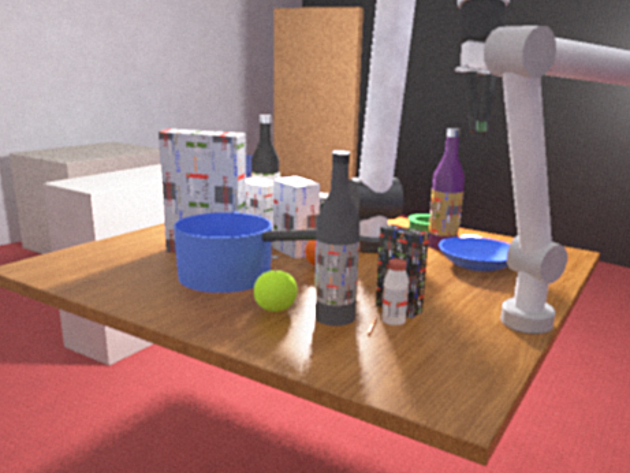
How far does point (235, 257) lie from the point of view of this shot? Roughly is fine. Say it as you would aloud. Four feet.
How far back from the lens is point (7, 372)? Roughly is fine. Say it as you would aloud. Seven feet.
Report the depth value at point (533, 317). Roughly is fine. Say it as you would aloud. Three feet.
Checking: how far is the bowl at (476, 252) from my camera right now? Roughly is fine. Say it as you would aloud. Five feet.
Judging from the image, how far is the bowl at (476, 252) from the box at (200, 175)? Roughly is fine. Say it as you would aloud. Two feet.
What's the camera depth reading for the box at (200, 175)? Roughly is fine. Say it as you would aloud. Four feet.
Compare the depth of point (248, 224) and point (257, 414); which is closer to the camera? Point (248, 224).
